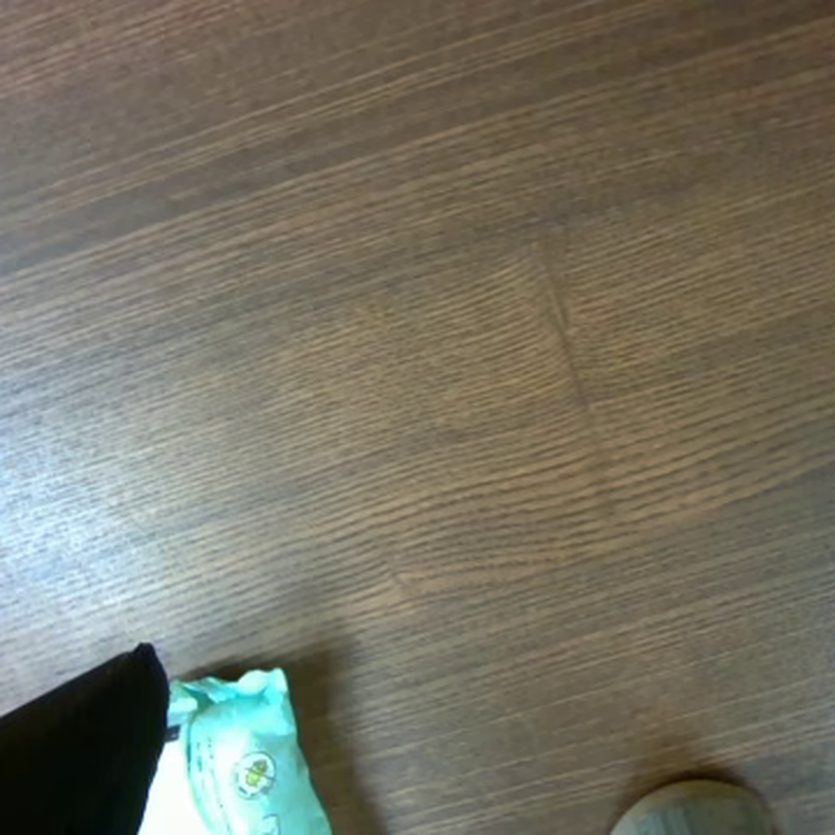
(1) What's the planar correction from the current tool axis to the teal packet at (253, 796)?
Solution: Left 8.0 cm, down 11.8 cm.
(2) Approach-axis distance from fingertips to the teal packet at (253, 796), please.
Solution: 7.8 cm.
